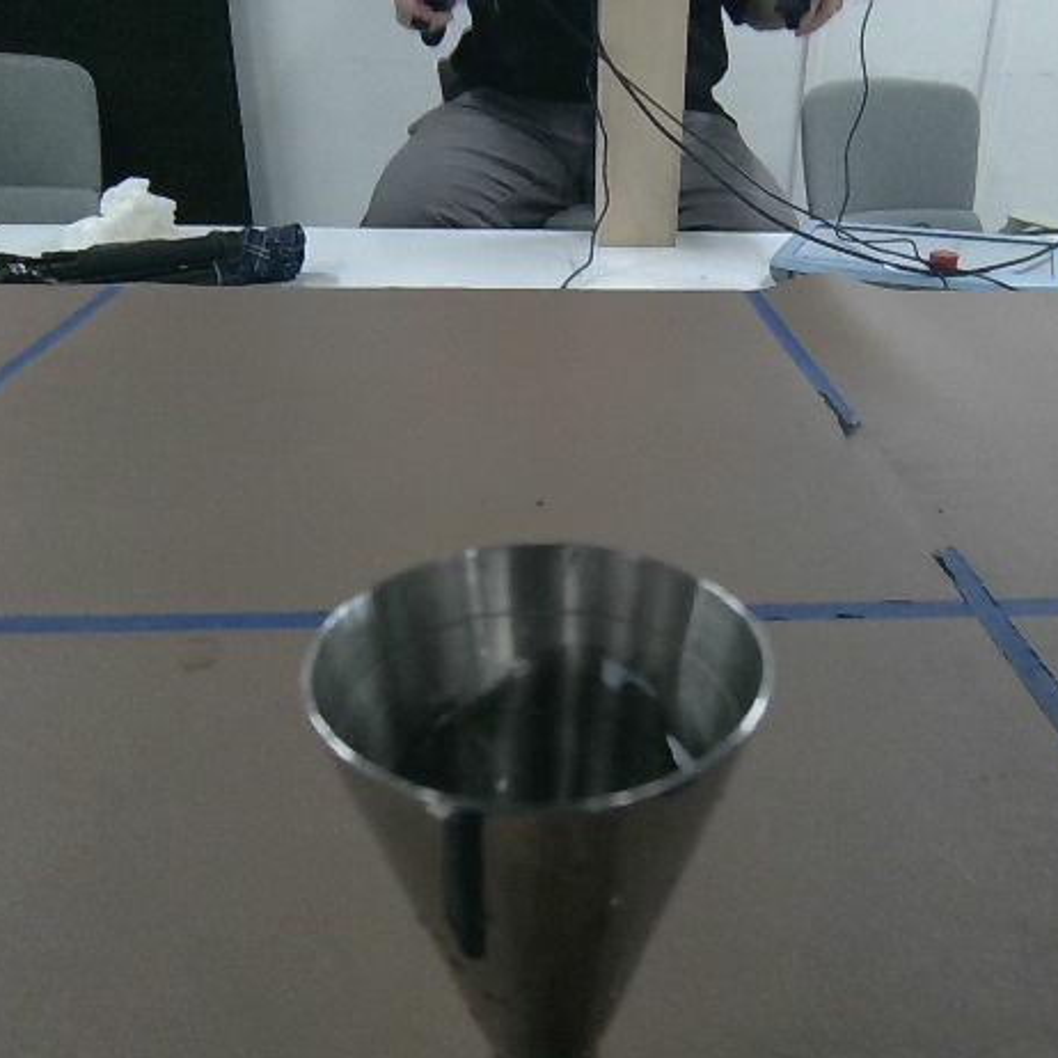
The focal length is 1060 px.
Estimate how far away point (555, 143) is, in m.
1.507
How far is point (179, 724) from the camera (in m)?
0.285
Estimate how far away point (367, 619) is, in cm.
12.0
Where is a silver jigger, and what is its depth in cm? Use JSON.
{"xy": [534, 711], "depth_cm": 13.3}
